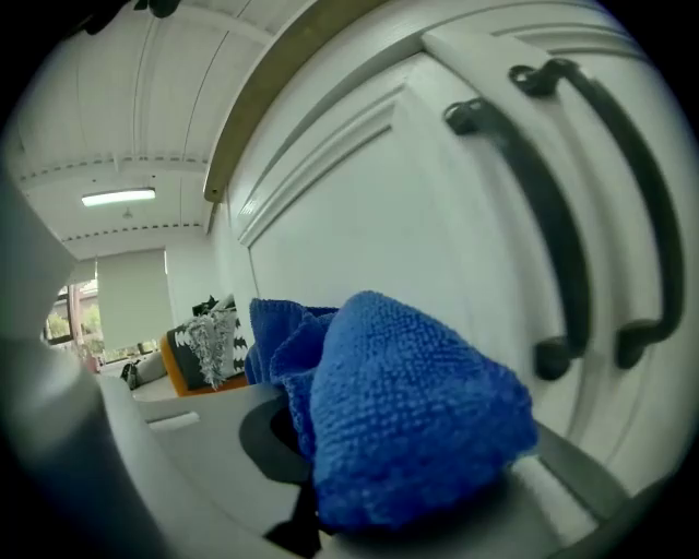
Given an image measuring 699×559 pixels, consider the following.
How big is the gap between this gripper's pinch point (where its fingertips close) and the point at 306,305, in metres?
0.046

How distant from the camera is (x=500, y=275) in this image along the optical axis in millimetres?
48

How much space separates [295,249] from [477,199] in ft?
0.377

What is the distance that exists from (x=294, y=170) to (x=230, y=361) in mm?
541

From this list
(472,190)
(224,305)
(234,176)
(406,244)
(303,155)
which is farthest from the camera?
(224,305)

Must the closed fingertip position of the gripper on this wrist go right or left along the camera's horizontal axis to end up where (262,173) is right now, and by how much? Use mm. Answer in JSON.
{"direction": "left", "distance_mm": 80}

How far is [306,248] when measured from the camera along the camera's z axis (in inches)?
4.43

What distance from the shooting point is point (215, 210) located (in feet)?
8.129

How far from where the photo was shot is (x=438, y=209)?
0.059 metres

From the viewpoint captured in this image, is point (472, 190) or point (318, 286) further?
point (318, 286)

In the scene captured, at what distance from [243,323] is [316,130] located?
0.255 meters

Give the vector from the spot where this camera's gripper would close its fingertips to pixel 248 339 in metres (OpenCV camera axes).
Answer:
(-0.144, 0.033, 0.109)

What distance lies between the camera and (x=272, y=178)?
0.126 metres

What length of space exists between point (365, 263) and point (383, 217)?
0.025 m

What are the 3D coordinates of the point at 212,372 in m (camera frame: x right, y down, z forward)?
(-0.393, 0.261, 0.353)

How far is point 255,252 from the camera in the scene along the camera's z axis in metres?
0.168

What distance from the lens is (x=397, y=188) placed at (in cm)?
6.9

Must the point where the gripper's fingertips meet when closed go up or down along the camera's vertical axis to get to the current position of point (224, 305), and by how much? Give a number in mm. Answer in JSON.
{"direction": "down", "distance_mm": 62}

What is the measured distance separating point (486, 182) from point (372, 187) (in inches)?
2.01

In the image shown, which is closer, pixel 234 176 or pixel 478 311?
pixel 478 311

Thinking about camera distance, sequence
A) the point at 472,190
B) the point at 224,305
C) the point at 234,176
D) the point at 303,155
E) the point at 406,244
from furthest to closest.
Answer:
1. the point at 224,305
2. the point at 234,176
3. the point at 303,155
4. the point at 406,244
5. the point at 472,190

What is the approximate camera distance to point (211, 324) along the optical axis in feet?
1.360

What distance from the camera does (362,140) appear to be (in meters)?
0.074

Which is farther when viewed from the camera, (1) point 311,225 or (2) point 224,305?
(2) point 224,305

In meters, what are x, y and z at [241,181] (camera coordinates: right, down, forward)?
(-0.141, -0.130, 0.173)

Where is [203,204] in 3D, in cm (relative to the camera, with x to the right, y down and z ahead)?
(-277.9, -145.9, 234.9)

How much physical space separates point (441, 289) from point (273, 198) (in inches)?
5.73
